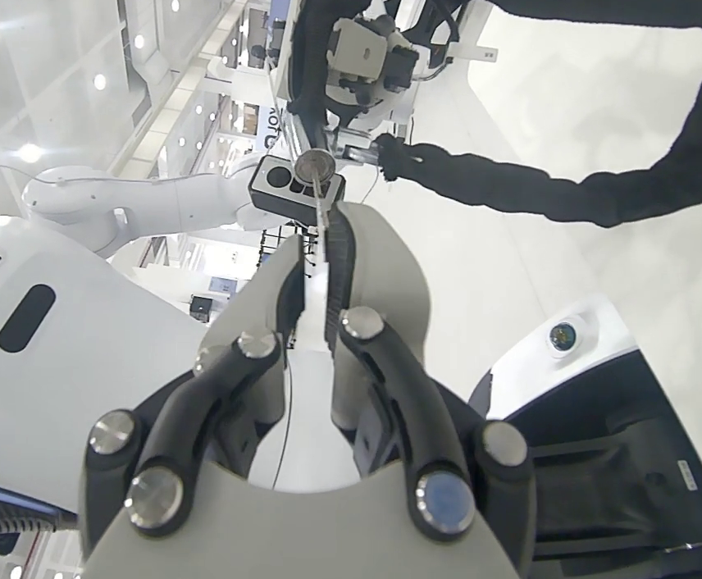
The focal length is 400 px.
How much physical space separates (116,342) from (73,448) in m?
0.104

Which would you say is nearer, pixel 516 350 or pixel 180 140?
pixel 516 350

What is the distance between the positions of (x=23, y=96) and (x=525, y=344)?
15.829 ft

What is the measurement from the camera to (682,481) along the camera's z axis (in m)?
0.662

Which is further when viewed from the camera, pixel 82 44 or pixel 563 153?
pixel 82 44

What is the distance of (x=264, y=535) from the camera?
0.060 metres

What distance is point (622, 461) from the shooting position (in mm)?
737

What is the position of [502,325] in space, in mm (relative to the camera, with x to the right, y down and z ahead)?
(541, 118, 1492)

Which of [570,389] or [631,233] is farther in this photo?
[570,389]

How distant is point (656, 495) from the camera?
0.683m

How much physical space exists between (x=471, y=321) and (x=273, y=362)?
170.2 centimetres

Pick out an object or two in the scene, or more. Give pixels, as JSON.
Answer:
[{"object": "thin key", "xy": [319, 211]}]

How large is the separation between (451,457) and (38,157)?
17.035 ft

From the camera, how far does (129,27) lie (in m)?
4.533

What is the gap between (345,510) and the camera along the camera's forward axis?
2.53 inches

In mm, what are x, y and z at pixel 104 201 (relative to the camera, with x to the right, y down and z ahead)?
(-371, -132, 548)

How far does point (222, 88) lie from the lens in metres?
5.720

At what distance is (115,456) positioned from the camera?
0.222ft
